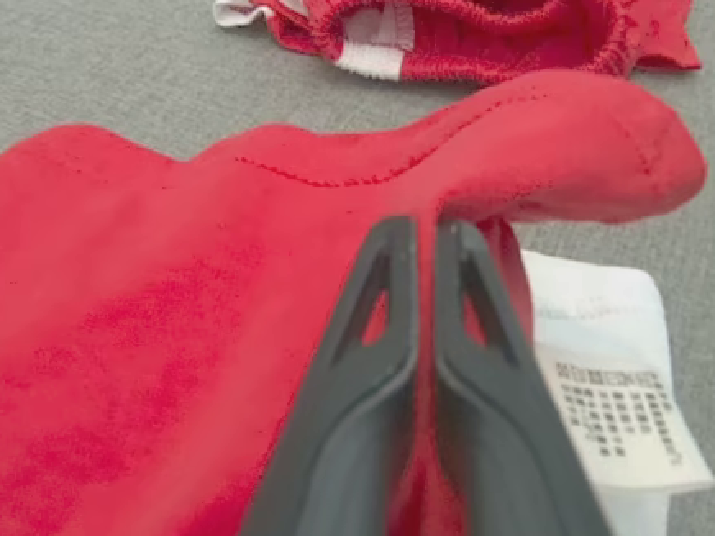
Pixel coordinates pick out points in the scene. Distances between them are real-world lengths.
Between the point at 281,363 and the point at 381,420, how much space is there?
0.173ft

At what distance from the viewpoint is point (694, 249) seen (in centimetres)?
23.3

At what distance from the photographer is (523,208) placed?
0.124 m

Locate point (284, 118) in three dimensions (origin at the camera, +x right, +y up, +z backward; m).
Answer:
(-0.023, 0.048, -0.258)

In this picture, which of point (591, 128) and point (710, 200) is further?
point (710, 200)

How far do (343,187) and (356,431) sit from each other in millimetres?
82

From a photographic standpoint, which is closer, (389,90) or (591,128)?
(591,128)

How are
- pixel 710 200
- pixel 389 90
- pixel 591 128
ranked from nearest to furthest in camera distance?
pixel 591 128
pixel 710 200
pixel 389 90

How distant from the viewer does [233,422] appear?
0.398 feet

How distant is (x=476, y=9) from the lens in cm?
25.7

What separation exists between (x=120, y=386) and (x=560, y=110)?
0.081 meters

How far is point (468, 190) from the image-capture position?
0.118 metres

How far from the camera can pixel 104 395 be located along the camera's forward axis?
0.418 feet

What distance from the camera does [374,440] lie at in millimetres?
74

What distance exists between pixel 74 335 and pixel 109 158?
0.059m

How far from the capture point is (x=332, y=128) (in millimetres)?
255

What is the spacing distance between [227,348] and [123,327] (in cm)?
1.7

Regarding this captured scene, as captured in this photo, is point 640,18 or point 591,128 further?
point 640,18

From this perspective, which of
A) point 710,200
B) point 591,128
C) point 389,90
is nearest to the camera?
point 591,128

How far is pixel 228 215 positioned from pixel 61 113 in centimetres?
13.7

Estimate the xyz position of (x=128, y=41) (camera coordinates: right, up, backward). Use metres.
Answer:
(-0.082, 0.082, -0.288)

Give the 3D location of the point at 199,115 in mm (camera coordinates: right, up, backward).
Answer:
(-50, 49, -259)

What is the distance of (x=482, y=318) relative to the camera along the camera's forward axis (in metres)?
0.090
